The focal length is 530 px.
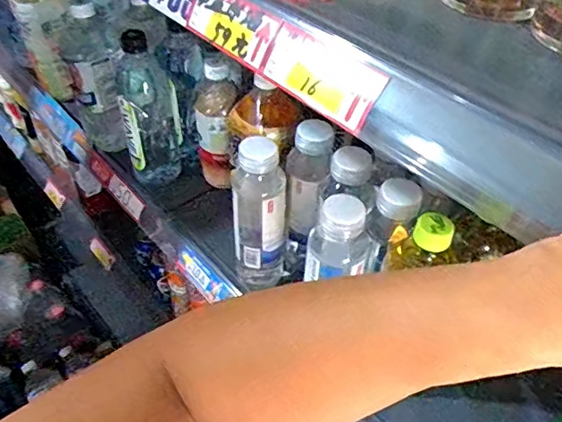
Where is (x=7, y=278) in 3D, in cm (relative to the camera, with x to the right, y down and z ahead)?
(-68.9, 17.0, 133.8)

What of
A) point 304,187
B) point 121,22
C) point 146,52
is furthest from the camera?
point 121,22

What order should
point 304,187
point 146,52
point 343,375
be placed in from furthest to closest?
point 146,52
point 304,187
point 343,375

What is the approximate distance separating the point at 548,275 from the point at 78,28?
29.95 inches

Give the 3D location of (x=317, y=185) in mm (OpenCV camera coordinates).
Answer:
(40, -28, 579)

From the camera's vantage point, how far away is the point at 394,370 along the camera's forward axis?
0.249 m

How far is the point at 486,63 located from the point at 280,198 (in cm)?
25.7

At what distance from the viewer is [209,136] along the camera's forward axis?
27.68 inches

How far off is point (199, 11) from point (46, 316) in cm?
114.2

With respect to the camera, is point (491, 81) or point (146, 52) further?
point (146, 52)

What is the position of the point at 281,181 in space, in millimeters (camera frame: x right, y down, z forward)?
(0, -31, 558)

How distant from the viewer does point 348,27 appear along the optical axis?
35.7 cm

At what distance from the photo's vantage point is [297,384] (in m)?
0.264

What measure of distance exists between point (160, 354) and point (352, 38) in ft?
0.770

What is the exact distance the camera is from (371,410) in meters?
0.264

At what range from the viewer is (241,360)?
0.269 meters

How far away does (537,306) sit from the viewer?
0.669 feet

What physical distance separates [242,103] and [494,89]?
1.158 ft

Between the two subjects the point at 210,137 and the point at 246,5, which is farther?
the point at 210,137

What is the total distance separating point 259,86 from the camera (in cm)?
60.9

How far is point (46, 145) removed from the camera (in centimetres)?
123.9

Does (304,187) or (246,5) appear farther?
(304,187)

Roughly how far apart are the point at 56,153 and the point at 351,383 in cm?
115.6
